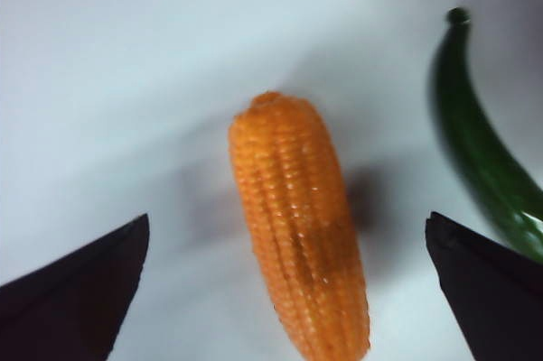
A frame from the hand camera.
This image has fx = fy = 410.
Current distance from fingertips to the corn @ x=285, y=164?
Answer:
5.3 cm.
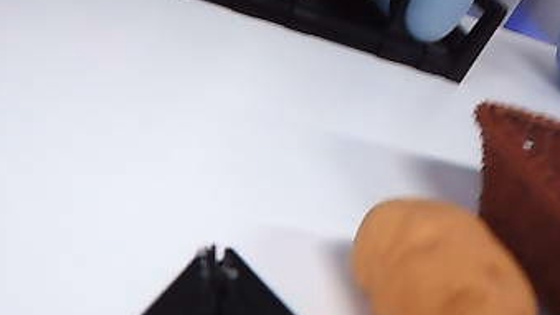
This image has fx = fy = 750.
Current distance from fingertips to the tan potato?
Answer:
19.2 cm.
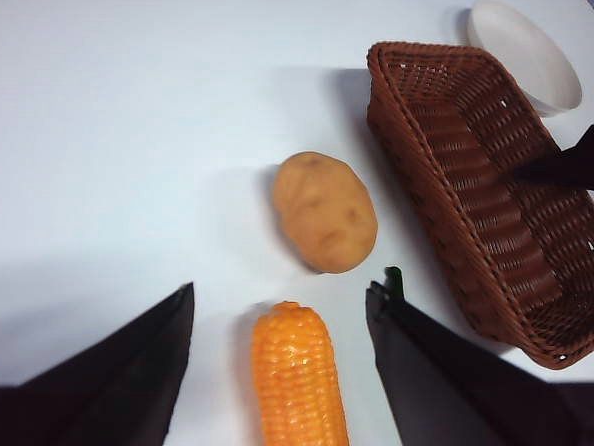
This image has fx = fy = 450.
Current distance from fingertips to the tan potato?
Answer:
16.9 cm.
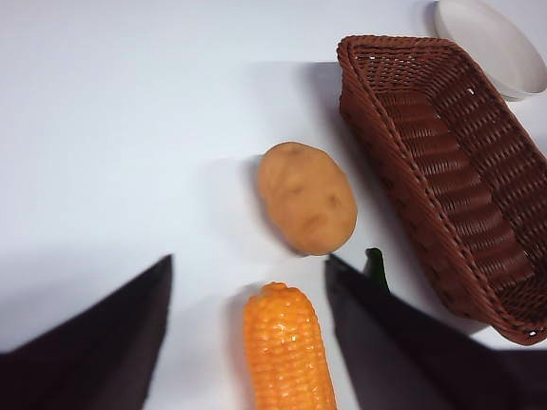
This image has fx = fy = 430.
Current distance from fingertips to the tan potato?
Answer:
17.6 cm.
